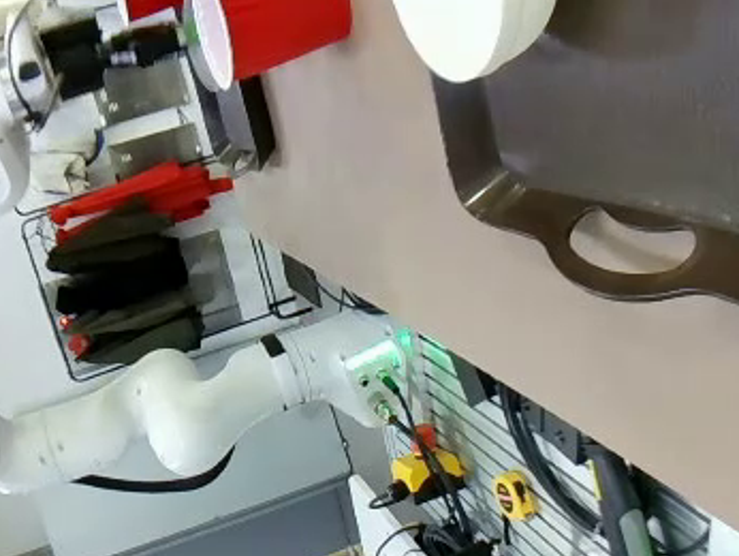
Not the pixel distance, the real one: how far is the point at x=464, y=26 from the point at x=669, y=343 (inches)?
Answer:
7.0 in or so.
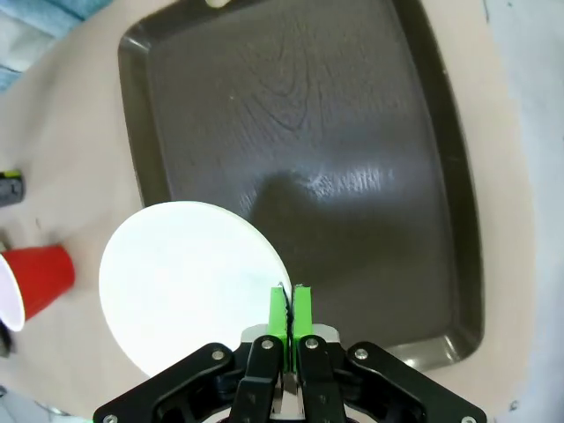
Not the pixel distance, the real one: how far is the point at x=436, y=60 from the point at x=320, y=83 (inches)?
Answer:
4.0 in or so.
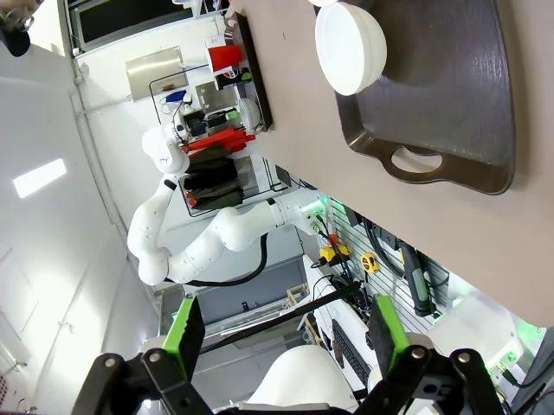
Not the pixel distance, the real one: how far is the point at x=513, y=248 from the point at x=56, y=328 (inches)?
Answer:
103.2 in or so.
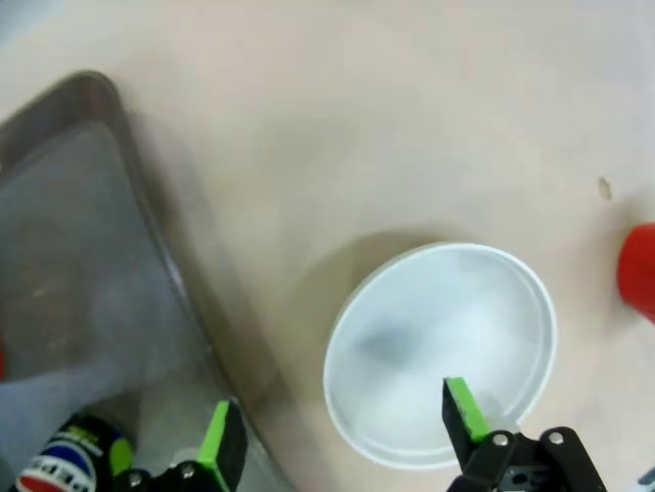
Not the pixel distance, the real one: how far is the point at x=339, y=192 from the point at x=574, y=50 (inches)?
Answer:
8.0 in or so.
